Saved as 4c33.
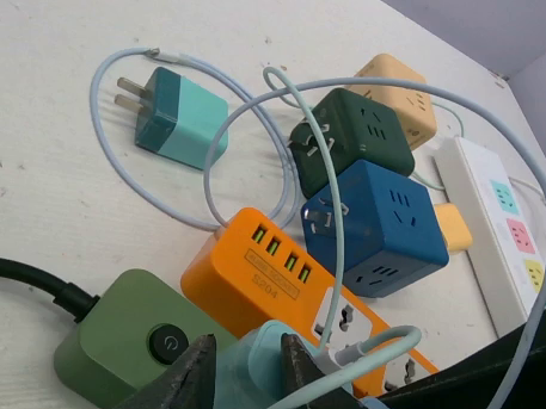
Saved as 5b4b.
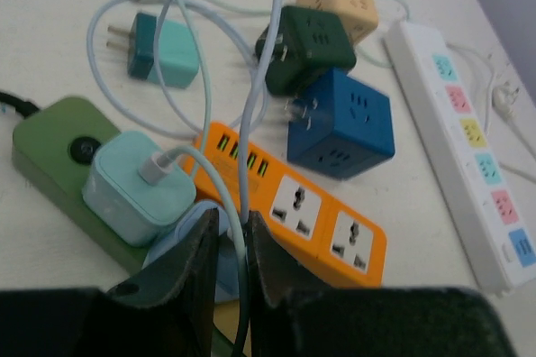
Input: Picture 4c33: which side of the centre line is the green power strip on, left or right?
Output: Left
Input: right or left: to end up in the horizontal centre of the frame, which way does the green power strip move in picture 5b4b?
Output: Right
